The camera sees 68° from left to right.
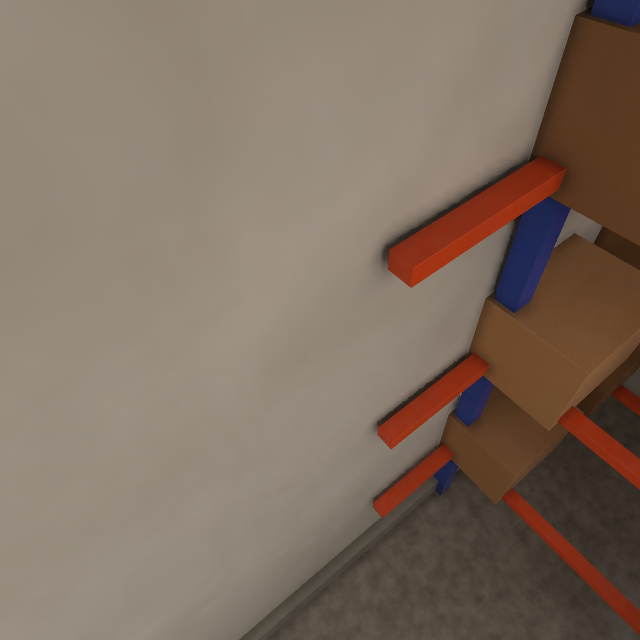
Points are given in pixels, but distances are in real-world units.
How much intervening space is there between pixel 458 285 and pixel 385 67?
654 mm

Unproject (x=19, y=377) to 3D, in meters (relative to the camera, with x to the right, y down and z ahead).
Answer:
(-0.339, 0.065, 0.537)

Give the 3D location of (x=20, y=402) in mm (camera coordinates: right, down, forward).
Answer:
(-352, 97, 559)

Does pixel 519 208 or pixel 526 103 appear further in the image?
pixel 519 208

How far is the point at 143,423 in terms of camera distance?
72.6 cm

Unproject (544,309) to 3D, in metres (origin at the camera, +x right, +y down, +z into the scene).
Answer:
(0.603, -0.028, 1.278)

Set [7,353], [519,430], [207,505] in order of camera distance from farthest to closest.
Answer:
[519,430]
[207,505]
[7,353]

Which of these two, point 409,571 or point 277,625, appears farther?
point 409,571

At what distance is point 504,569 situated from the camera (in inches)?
88.43

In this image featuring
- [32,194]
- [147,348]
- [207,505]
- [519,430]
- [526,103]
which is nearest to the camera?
[32,194]

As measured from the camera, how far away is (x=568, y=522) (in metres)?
2.353

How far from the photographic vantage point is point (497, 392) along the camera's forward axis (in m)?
1.909

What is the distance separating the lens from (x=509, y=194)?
2.888ft

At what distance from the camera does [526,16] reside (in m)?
0.693

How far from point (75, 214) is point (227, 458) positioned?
0.632 metres

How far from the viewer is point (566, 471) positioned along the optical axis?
8.219ft

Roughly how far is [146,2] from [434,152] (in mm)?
491

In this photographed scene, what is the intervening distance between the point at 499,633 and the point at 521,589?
0.218 m

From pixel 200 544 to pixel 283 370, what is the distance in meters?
0.563

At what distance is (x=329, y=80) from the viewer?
54.9 cm

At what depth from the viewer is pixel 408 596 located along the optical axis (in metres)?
2.205

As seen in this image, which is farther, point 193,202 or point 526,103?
point 526,103

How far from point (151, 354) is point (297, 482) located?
78.0cm
